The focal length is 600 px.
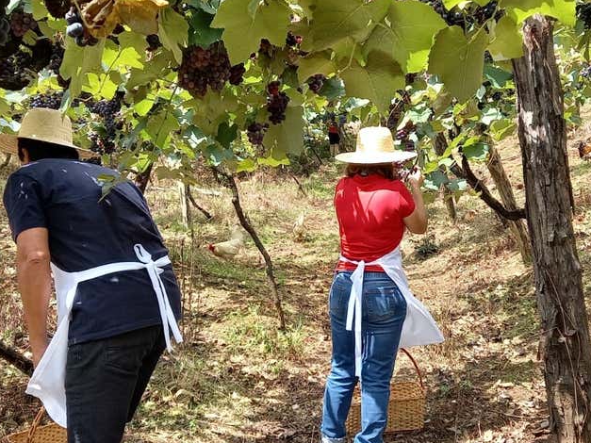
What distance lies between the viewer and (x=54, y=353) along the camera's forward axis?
6.37 feet

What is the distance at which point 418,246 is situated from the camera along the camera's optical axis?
8268 millimetres

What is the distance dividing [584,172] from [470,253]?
11.9 feet

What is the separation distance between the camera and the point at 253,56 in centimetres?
156

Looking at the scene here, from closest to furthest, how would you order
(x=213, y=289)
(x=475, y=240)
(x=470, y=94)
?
1. (x=470, y=94)
2. (x=213, y=289)
3. (x=475, y=240)

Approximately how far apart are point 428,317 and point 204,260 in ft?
16.0

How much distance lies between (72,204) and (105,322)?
41 centimetres

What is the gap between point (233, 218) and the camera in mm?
10276

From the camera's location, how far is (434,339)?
3.11 meters

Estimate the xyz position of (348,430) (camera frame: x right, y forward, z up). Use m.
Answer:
(0.31, 3.49, -1.22)

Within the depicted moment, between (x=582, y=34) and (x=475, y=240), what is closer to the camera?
(x=582, y=34)

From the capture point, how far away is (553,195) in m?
2.48

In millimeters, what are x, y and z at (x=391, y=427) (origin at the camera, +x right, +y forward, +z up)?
(547, 3429, -1173)

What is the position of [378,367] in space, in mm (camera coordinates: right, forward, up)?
(397, 2892, -700)

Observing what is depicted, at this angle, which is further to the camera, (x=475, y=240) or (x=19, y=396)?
(x=475, y=240)

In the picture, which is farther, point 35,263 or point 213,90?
point 35,263

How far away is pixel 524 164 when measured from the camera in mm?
2501

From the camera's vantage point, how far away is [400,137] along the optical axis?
3.55 meters

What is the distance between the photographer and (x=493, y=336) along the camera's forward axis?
15.9ft

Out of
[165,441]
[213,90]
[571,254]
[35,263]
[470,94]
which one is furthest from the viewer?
[165,441]

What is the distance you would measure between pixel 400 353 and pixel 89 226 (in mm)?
3396

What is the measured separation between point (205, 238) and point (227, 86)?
732 centimetres

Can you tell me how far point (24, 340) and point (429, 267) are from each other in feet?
15.7
